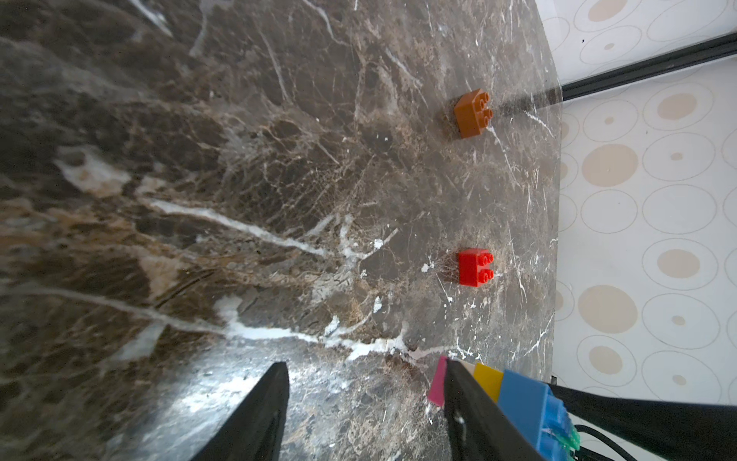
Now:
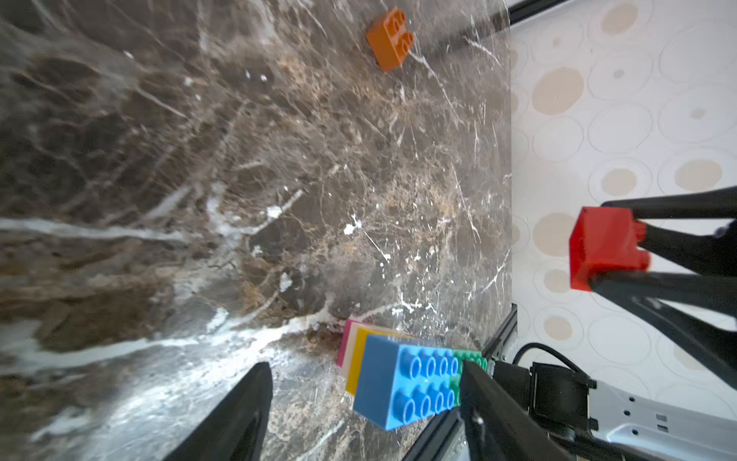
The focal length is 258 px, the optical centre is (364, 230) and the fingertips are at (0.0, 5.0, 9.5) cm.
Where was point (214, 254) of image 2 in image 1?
[338, 270]
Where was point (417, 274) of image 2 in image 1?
[472, 321]
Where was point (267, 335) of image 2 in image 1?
[359, 349]
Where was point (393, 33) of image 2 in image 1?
[478, 110]
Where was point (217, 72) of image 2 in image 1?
[360, 133]
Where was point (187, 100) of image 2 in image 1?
[341, 152]
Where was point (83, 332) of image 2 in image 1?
[260, 313]
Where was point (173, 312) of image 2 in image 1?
[308, 311]
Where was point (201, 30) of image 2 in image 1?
[356, 104]
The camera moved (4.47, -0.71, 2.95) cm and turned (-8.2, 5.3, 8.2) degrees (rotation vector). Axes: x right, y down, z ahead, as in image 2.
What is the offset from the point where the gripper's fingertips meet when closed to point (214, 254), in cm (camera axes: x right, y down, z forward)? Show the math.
In image 1: (338, 270)
Lens distortion: small
With the camera's turn undone = (338, 270) rotated by (8.2, -5.3, -8.2) degrees = (318, 238)
Parallax in x = 318 - 214 = 104 px
Pixels from centre = 318 - 364 = -46 px
Depth = (focal length * move right - pixels from centre * move ahead) / parallax = (258 * 4.47 - (-46) * 2.95) / 104 = (1153.26 - (-135.7)) / 104 = 1288.96 / 104 = 12.4 cm
Right of the camera = (x - centre x) * depth / focal length = (214 - 364) * 12.4 / 258 = -7.2 cm
Down from the camera = (y - centre y) * depth / focal length = (254 - 230) * 12.4 / 258 = 1.2 cm
Offset = (right, down, depth) - fingertips = (-7.2, 1.2, 12.4) - (0.0, 5.0, 9.5) = (-7.2, -3.8, 2.9) cm
Between the fingers? no
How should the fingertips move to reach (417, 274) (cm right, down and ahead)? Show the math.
In image 1: (472, 321)
Lens distortion: small
With the camera's turn undone = (472, 321) rotated by (8.2, -5.3, -8.2) degrees = (450, 266)
Parallax in x = 450 - 417 = 33 px
Pixels from centre = 450 - 364 = 86 px
Depth = (focal length * move right - pixels from centre * move ahead) / parallax = (258 * 4.47 - 86 * 2.95) / 33 = (1153.26 - 253.7) / 33 = 899.56 / 33 = 27.3 cm
Right of the camera: about 5.6 cm
Down from the camera: about 4.3 cm
Offset = (right, down, depth) - fingertips = (5.6, 4.3, 27.3) - (0.0, 5.0, 9.5) = (5.6, -0.7, 17.8) cm
Between the fingers? no
